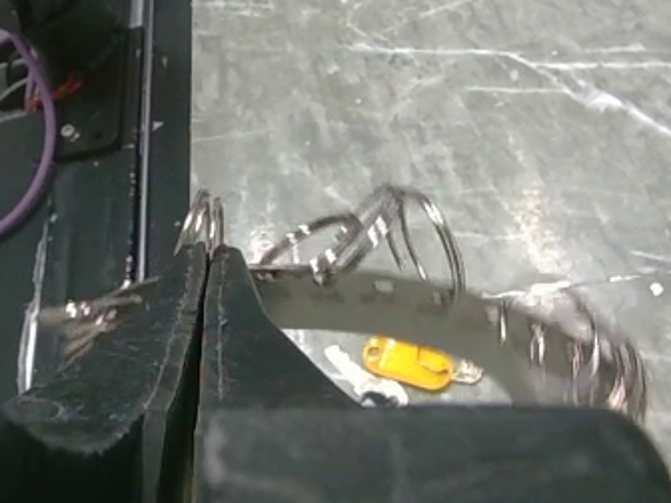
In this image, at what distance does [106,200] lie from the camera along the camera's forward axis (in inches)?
20.43

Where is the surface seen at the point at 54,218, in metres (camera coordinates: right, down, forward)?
(-0.191, -0.022, 0.519)

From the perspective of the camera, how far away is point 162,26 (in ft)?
1.934

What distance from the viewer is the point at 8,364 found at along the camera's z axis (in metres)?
0.476

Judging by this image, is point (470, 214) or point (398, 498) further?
point (470, 214)

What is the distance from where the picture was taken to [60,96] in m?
0.561

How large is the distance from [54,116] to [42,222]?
0.084 meters

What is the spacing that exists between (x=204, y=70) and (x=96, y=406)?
510 mm

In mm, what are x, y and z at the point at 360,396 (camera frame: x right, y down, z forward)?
(12, 76, 431)

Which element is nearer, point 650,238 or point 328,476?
point 328,476

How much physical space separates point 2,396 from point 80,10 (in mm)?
265

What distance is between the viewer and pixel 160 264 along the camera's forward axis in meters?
0.494

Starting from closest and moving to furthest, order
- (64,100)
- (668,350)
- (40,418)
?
(40,418)
(668,350)
(64,100)

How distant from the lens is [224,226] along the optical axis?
48.6 centimetres

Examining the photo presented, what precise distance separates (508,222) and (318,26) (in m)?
0.204

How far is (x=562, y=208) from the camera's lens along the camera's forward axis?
458mm

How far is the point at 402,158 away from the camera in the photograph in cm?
49.2

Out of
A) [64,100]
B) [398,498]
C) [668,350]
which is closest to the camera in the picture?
[398,498]

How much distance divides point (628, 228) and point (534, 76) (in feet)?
0.378

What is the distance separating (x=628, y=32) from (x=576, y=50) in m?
0.033

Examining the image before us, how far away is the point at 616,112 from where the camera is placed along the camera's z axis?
47.9 cm

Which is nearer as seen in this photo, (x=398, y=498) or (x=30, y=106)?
(x=398, y=498)

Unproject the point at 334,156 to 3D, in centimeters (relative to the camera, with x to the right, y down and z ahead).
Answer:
(-0.1, -6.1, 50.3)
